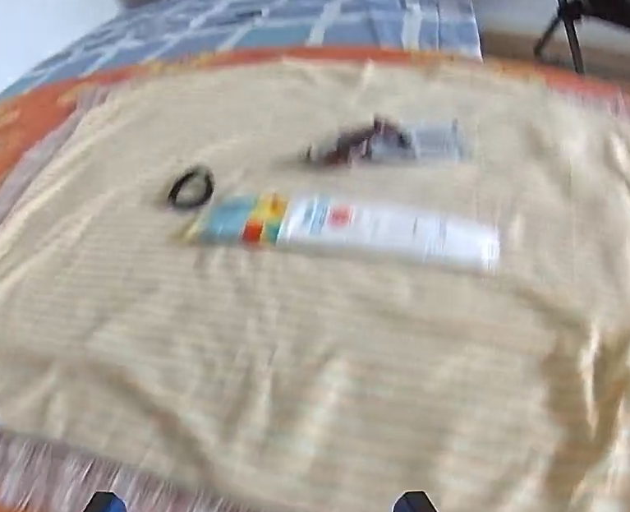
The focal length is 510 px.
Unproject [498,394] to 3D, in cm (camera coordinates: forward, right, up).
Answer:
(22.9, 9.1, -6.3)

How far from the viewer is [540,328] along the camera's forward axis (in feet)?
0.836

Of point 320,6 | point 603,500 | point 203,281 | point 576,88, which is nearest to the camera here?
point 603,500

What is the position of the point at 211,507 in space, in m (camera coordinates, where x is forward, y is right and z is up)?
(0.204, -0.046, -0.113)

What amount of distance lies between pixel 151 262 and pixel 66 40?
117.2 centimetres

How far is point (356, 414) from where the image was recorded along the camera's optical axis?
0.228 m

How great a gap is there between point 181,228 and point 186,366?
12.3 centimetres

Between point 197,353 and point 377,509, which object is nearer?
point 377,509

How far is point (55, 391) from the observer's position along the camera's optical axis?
256 mm

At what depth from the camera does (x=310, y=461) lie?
21.4 centimetres

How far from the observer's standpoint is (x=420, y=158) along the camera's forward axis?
1.261 feet

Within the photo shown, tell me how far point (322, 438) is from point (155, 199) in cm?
24.3

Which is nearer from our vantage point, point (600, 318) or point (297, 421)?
point (297, 421)

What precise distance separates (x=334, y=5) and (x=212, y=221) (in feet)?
2.470

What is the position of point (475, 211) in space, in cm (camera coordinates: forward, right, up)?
(33.4, 10.9, 3.3)

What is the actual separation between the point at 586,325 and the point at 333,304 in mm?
144

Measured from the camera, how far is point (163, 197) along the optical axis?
0.382 m

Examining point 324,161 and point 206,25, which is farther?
point 206,25

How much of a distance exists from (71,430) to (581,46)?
1.922 meters

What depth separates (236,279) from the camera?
11.95 inches

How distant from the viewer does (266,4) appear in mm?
1005

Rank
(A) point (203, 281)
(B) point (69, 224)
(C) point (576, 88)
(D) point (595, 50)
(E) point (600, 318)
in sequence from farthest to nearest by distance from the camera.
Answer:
(D) point (595, 50)
(C) point (576, 88)
(B) point (69, 224)
(A) point (203, 281)
(E) point (600, 318)

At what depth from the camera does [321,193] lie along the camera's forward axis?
0.360 m
